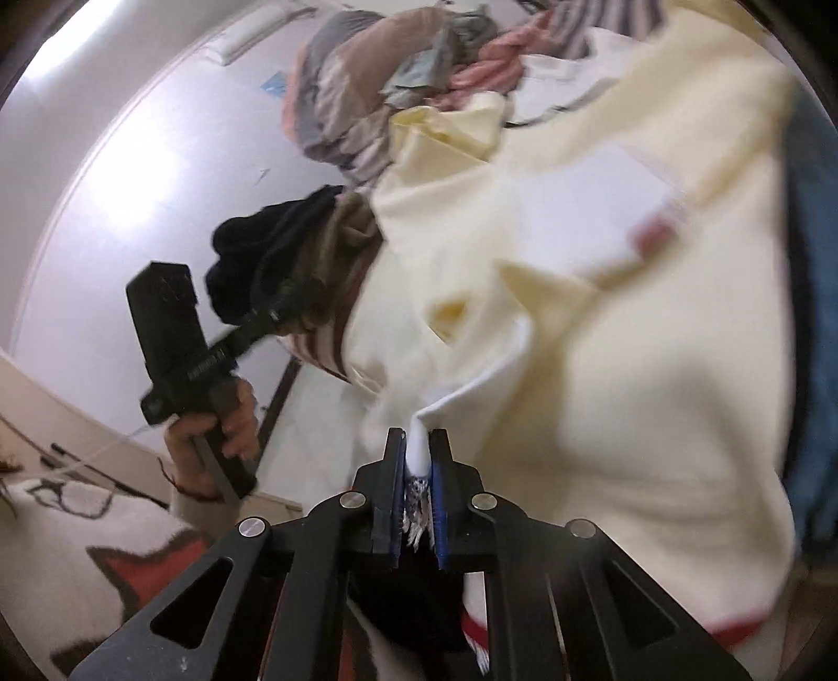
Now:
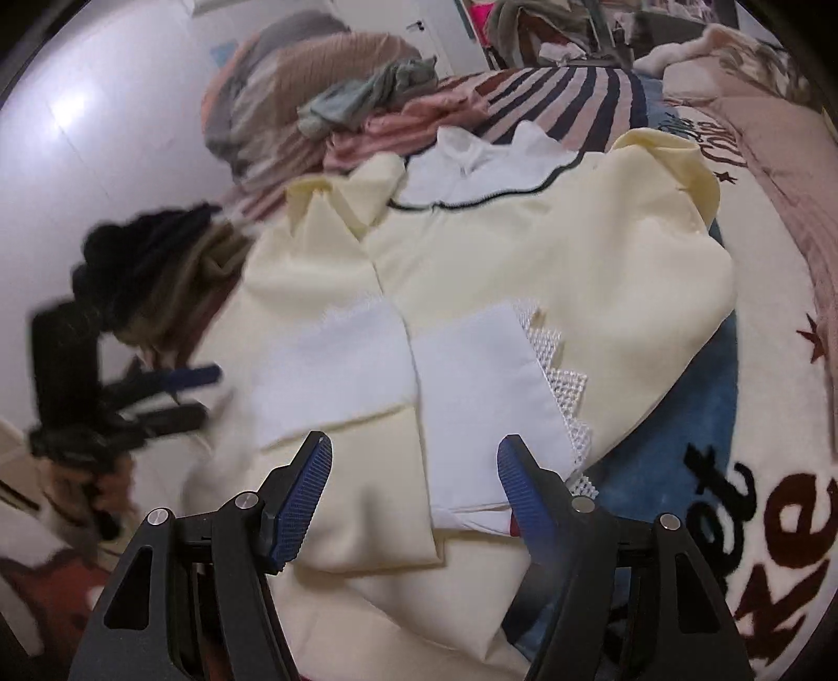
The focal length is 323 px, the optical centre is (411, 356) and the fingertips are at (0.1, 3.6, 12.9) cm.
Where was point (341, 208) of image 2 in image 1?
[457, 135]
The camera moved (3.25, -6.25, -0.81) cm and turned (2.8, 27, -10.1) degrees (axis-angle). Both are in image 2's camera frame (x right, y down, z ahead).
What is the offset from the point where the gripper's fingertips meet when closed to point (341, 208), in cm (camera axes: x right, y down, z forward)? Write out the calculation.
Same point in image 1: (457, 135)
Lens distortion: too large to triangulate
Depth by eye ~ 30.1 cm
Right of the camera ~ -7.2 cm
Down from the camera ~ -15.2 cm
Offset = (right, down, depth) - fingertips = (-7.2, -15.2, 30.1) - (0.1, 3.6, 12.9) = (-7.3, -18.8, 17.2) cm
If I closed now, would that point be between the fingertips? no
